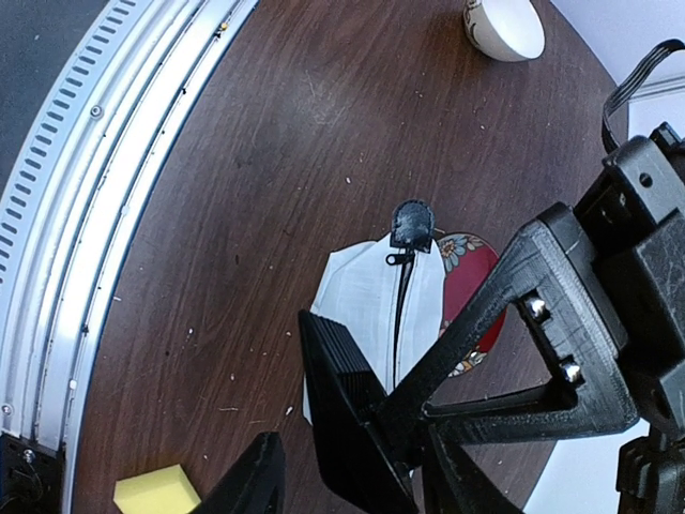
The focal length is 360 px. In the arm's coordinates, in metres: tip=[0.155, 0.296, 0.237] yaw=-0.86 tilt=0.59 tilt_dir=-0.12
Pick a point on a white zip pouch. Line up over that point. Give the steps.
White zip pouch: pixel (360, 288)
Going straight down, the gripper lands at: (314, 407)
Offset right in the picture: about 0.079 m
Offset up in the picture: about 0.026 m
Picture right, in the arm's axes = (cos(yaw), sin(yaw)) = (cos(-0.86), sin(-0.86)) = (0.652, -0.758)
Picture up, in the arm's axes = (-sin(yaw), cos(yaw)) = (0.758, 0.652)
Move = offset right * picture right + offset up * picture up = 0.079 * (0.652, -0.758) + 0.026 * (0.758, 0.652) = (0.071, -0.043) m
New position = tip + move = (0.155, 0.296) + (0.071, -0.043) = (0.226, 0.253) m
Length of the move = sqrt(0.071^2 + (-0.043)^2) = 0.083 m
Already lined up (within 0.02 m)? 0.083 >= 0.02, so no
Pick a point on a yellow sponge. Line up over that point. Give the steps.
Yellow sponge: pixel (163, 492)
Going straight down, the gripper lands at: (314, 407)
Offset right in the picture: about -0.088 m
Offset up in the picture: about -0.153 m
Picture right, in the arm's axes = (cos(yaw), sin(yaw)) = (cos(-0.86), sin(-0.86)) = (0.652, -0.758)
Picture up, in the arm's axes = (-sin(yaw), cos(yaw)) = (0.758, 0.652)
Move = offset right * picture right + offset up * picture up = -0.088 * (0.652, -0.758) + (-0.153) * (0.758, 0.652) = (-0.173, -0.033) m
New position = tip + move = (0.155, 0.296) + (-0.173, -0.033) = (-0.018, 0.263) m
Length of the move = sqrt((-0.173)^2 + (-0.033)^2) = 0.176 m
Already lined up (within 0.02 m)? 0.176 >= 0.02, so no
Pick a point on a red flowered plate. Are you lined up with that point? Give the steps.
Red flowered plate: pixel (469, 257)
Going straight down, the gripper lands at: (314, 407)
Offset right in the picture: about 0.246 m
Offset up in the picture: about 0.040 m
Picture right, in the arm's axes = (cos(yaw), sin(yaw)) = (cos(-0.86), sin(-0.86)) = (0.652, -0.758)
Picture up, in the arm's axes = (-sin(yaw), cos(yaw)) = (0.758, 0.652)
Move = offset right * picture right + offset up * picture up = 0.246 * (0.652, -0.758) + 0.040 * (0.758, 0.652) = (0.191, -0.160) m
New position = tip + move = (0.155, 0.296) + (0.191, -0.160) = (0.346, 0.136) m
Length of the move = sqrt(0.191^2 + (-0.160)^2) = 0.249 m
Lined up (within 0.02 m)? 0.249 >= 0.02, so no
